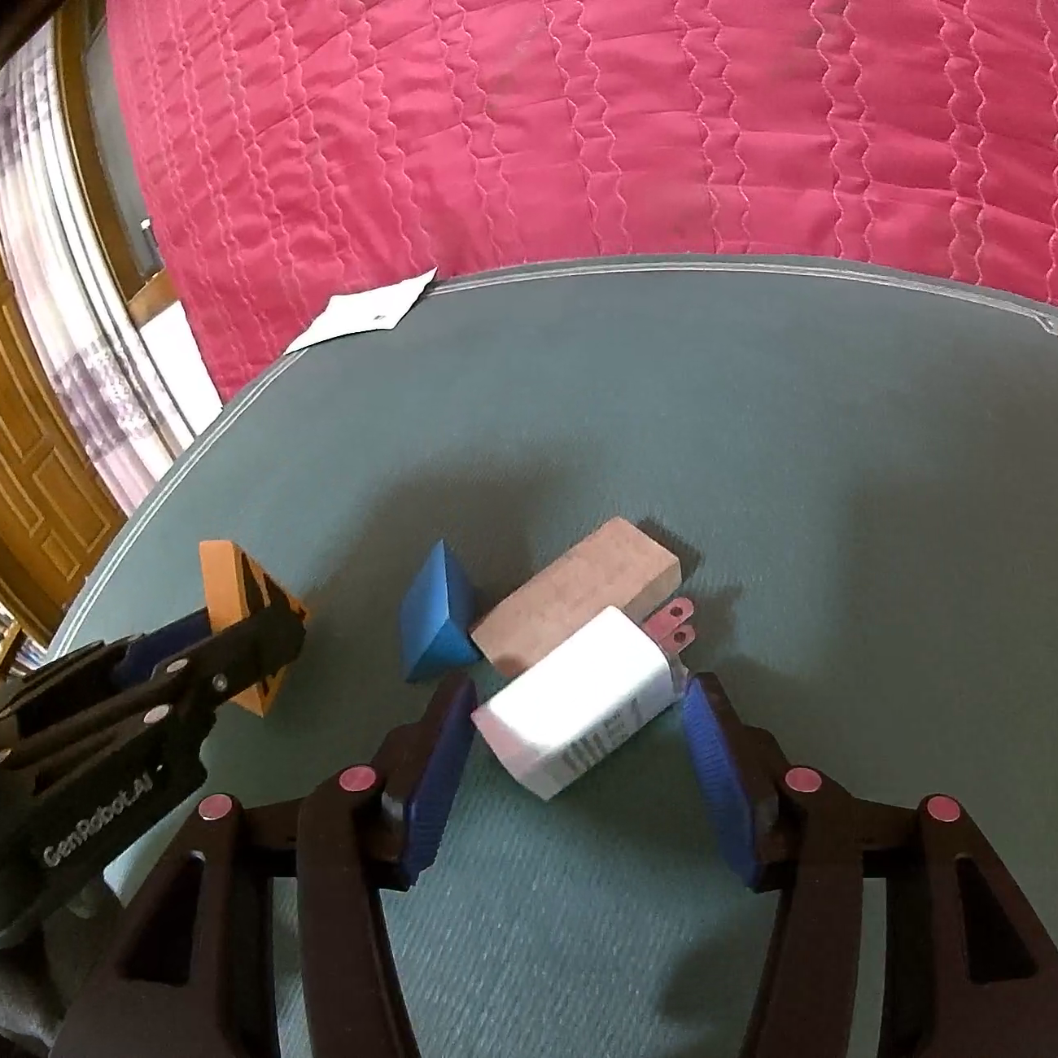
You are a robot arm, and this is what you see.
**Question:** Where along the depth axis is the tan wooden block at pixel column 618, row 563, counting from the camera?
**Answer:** 144mm

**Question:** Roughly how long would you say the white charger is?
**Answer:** 44mm

